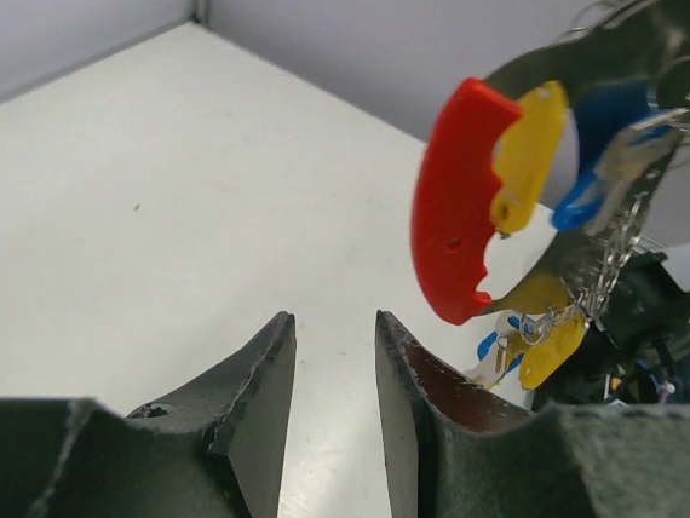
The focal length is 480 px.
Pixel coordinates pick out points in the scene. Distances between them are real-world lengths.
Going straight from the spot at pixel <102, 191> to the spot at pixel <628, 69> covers 530 mm.
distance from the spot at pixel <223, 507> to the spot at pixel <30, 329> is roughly 435 mm
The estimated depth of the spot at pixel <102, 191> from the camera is 525 mm.
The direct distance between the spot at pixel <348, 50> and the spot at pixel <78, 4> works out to 389 mm.
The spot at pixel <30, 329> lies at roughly 409 mm from the camera.
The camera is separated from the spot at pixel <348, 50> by 761 mm.
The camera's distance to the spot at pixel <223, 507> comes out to 62 mm.
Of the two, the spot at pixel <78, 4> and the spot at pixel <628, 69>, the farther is the spot at pixel <78, 4>.
